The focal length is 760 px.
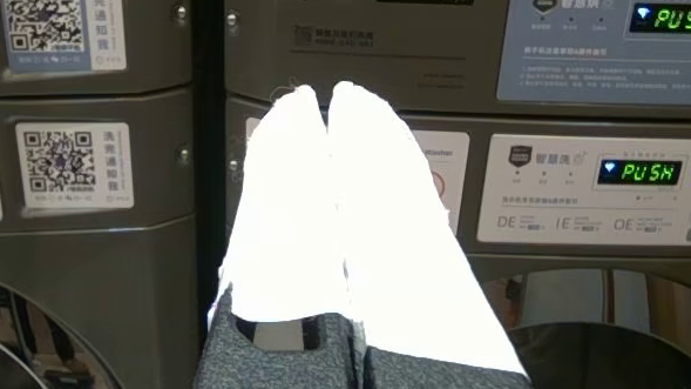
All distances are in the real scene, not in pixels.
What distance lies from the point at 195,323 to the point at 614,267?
41.0 cm

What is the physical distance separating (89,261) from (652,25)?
53.5cm

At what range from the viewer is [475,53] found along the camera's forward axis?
24.58 inches

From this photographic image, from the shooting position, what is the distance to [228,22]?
63.2 cm

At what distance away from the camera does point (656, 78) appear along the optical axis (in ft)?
2.117

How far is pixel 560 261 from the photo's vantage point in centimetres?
73.0

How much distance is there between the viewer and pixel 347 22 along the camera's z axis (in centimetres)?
61.2

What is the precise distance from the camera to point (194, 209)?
741 mm

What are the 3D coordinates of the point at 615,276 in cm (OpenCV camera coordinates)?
(24.9, 7.5, 75.0)

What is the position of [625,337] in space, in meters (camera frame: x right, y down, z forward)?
(0.273, 0.139, 0.797)

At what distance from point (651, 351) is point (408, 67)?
0.405m

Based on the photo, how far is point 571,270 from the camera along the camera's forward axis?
0.740m

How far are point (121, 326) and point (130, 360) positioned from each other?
4.5cm

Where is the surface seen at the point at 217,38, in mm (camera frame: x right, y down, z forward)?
(-115, -139, 663)

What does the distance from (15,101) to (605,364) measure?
627 mm

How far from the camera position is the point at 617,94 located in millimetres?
649

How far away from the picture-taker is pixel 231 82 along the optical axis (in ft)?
2.154
